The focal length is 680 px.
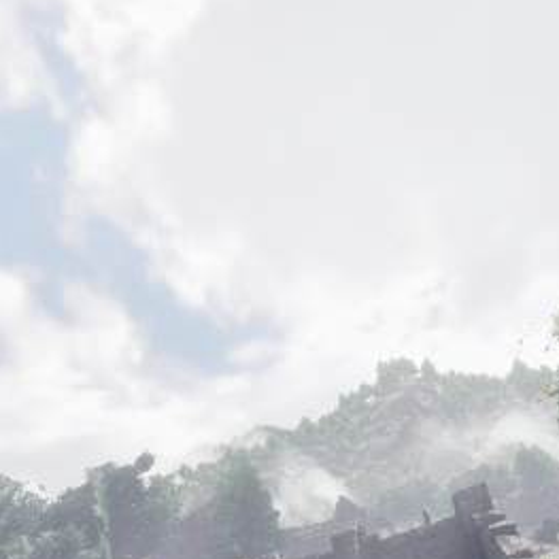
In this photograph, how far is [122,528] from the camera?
6047cm

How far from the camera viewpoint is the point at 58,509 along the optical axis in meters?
61.4

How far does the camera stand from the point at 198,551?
81.2 m

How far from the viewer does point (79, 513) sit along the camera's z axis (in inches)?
2408

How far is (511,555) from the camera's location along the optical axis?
20249 mm

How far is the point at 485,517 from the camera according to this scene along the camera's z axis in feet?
75.5

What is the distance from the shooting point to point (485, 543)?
2344cm

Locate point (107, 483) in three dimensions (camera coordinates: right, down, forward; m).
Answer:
(-13.35, 16.67, 62.13)

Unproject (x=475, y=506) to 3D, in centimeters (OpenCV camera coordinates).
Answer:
(770, 869, 2602)

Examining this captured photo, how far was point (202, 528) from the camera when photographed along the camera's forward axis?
8111cm

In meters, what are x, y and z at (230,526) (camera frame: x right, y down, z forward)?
(-2.31, 14.48, 43.19)

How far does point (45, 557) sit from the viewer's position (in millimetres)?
47415
